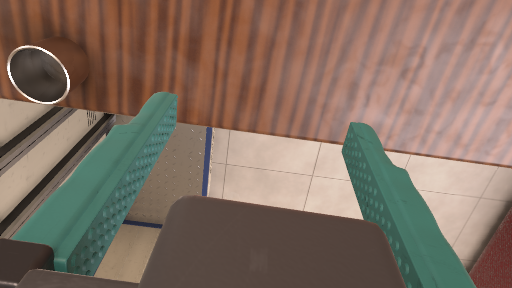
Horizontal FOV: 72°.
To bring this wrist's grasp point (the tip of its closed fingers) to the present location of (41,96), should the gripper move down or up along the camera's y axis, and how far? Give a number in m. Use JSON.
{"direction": "up", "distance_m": 0.046}

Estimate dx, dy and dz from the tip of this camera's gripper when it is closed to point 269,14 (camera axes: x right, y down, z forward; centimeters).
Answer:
(1.3, -14.0, 23.9)

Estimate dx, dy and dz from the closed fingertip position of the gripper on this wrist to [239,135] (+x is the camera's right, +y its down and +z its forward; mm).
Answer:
(-66, -23, 1173)

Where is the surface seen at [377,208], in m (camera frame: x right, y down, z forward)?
(0.041, 0.022, 0.118)

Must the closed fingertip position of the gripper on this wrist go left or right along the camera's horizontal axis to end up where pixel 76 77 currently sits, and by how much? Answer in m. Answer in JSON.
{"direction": "left", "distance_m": 0.211}

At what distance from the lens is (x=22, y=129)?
2.303 ft

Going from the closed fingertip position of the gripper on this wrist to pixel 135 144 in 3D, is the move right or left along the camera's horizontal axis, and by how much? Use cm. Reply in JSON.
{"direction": "left", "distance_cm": 4.4}

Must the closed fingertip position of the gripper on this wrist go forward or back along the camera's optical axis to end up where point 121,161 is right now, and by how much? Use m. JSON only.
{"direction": "back", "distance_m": 0.058}

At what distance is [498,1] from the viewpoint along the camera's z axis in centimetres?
39.2

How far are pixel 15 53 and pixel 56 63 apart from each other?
60 millimetres

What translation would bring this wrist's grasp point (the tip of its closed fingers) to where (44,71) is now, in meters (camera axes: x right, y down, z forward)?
(-0.268, -0.081, 0.274)

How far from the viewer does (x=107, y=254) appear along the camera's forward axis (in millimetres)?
1212

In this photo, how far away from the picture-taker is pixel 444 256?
0.306 feet

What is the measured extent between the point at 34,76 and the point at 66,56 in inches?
2.52

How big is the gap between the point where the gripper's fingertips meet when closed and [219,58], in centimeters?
28.8

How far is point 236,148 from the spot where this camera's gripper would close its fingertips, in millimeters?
1205

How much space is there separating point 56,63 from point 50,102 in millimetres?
63

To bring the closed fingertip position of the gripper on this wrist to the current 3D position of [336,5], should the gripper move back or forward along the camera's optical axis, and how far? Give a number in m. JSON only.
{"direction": "forward", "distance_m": 0.232}

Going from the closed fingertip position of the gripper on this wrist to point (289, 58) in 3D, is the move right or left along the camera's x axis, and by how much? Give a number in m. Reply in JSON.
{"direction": "right", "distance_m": 0.038}

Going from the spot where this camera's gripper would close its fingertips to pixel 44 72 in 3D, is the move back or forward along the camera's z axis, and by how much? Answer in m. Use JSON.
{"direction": "forward", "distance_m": 0.274}
